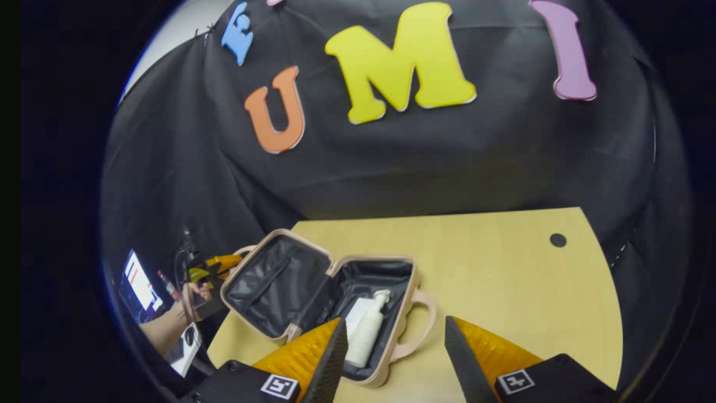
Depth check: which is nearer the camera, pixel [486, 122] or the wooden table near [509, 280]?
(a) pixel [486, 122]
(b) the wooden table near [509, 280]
(b)

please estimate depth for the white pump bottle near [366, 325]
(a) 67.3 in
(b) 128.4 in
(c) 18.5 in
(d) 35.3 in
(c)

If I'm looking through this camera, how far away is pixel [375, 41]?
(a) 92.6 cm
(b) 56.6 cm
(b)

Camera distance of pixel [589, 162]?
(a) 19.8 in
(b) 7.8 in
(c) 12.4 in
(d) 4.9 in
(a)

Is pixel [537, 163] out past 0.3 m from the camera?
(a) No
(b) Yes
(b)

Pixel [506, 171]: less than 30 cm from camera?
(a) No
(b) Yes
(a)

